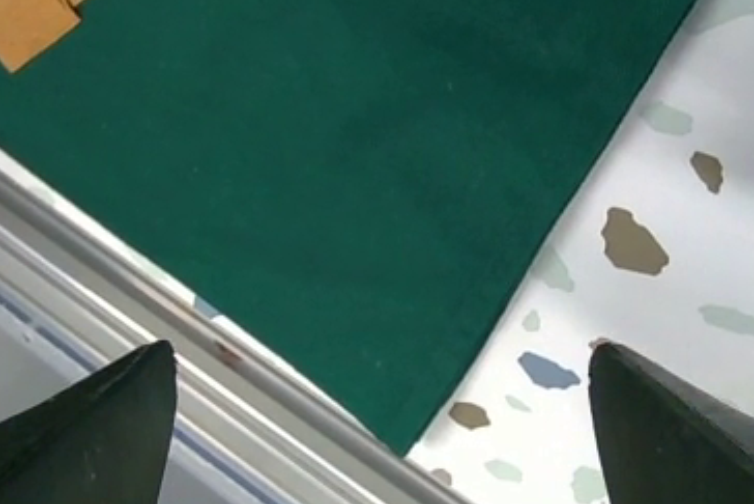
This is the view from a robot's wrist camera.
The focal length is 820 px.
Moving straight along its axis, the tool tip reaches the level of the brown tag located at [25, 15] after 16 centimetres.
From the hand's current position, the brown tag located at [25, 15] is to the left.
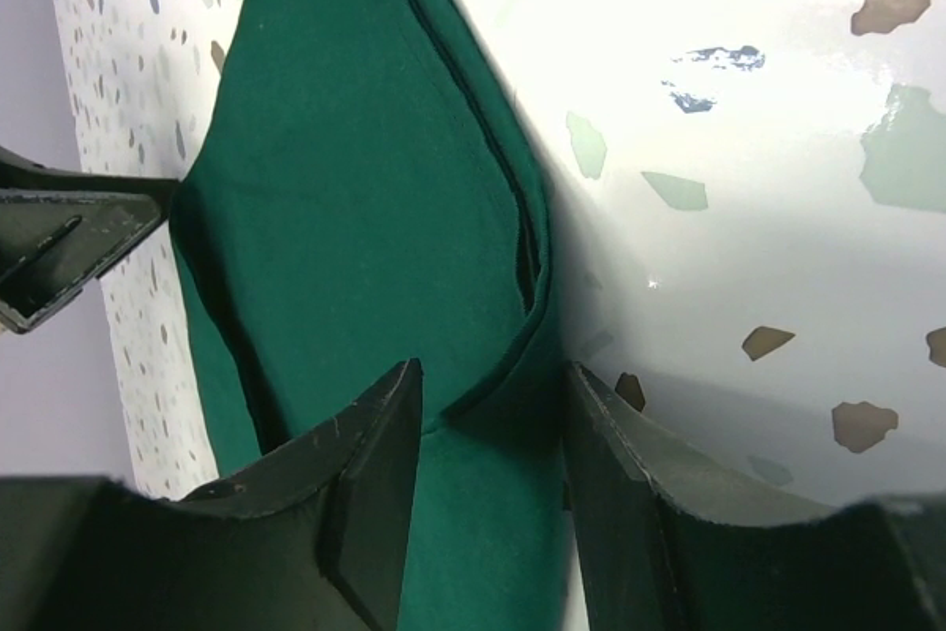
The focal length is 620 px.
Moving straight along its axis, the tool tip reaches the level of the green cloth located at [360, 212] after 7 centimetres.
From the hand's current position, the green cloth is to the left.
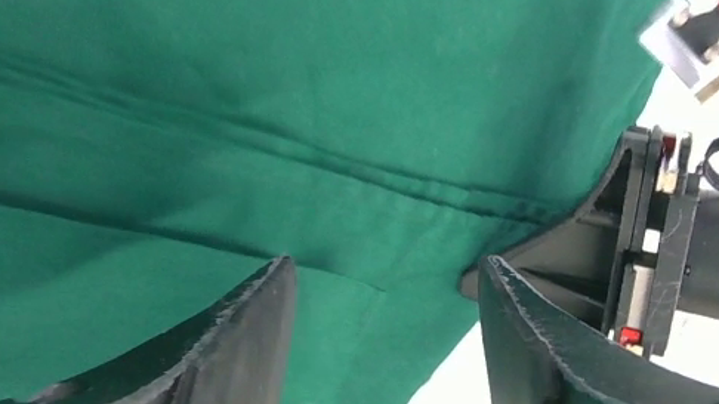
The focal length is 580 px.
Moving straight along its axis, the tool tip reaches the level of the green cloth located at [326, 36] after 8 centimetres.
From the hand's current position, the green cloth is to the left.
